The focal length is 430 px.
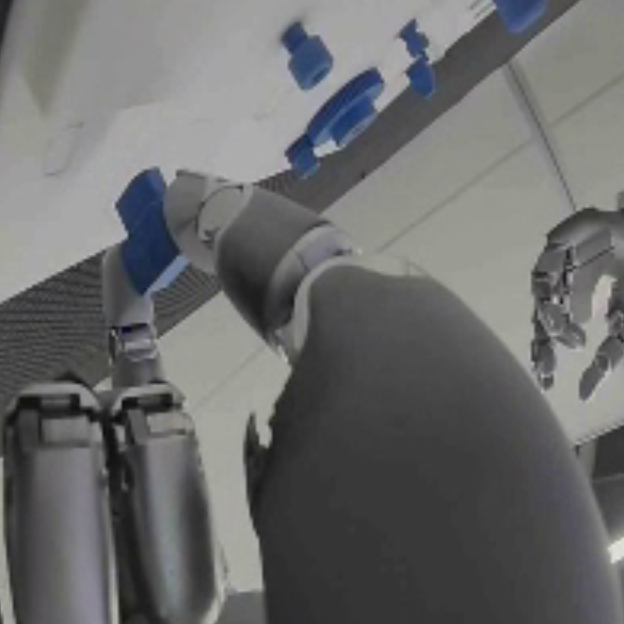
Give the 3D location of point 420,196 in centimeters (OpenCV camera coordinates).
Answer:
(44.3, -37.1, 171.8)

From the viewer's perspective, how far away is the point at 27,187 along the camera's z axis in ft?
0.375

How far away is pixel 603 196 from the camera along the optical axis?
1.331 m

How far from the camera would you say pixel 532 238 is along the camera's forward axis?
1513 millimetres

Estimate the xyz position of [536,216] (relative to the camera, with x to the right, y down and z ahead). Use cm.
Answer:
(82.3, -28.4, 148.1)

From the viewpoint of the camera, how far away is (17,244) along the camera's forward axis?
5.39 inches

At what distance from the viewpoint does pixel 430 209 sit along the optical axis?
1.716 m

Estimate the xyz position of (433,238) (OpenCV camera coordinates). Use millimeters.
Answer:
(501, -242, 1751)

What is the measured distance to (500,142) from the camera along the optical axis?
146.8 cm

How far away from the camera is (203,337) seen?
5.919 ft

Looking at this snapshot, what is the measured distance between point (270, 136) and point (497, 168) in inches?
58.78

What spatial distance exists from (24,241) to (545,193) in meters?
1.639

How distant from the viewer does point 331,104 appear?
25.5 centimetres

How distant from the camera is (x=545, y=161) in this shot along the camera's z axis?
140.2 centimetres

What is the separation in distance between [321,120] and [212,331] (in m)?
1.625

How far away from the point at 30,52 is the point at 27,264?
0.339 ft

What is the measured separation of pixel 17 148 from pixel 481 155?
1646 millimetres
